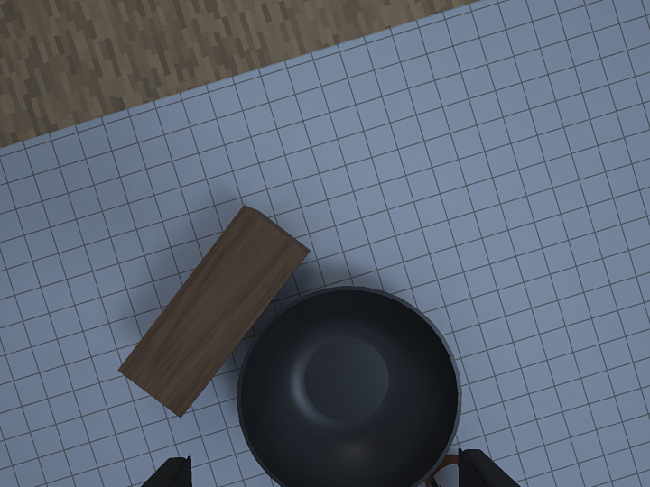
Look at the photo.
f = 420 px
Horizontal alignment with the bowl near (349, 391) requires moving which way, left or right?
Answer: Right
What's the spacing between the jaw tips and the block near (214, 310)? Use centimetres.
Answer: Around 16.4 centimetres
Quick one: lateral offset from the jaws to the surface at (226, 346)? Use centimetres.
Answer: 6.6 centimetres to the left
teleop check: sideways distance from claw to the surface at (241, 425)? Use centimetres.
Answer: 5.9 centimetres to the left
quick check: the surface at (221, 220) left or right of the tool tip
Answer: Left
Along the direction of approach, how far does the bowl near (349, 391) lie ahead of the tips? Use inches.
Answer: Around 7.9 inches
